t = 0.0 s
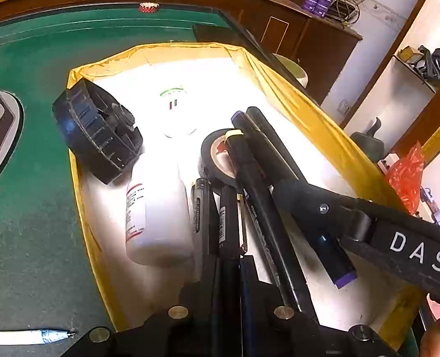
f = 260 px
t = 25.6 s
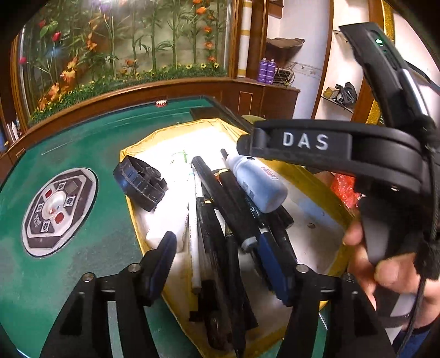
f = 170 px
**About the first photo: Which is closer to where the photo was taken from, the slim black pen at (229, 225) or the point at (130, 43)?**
the slim black pen at (229, 225)

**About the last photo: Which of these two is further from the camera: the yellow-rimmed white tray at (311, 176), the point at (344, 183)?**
the point at (344, 183)

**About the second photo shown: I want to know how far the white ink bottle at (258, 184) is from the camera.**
0.159m

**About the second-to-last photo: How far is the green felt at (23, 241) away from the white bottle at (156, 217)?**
0.098m

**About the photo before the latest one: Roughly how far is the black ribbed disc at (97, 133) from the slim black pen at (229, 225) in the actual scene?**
0.088m

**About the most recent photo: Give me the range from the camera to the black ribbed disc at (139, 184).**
0.157m

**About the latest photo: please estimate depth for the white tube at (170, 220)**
0.148m

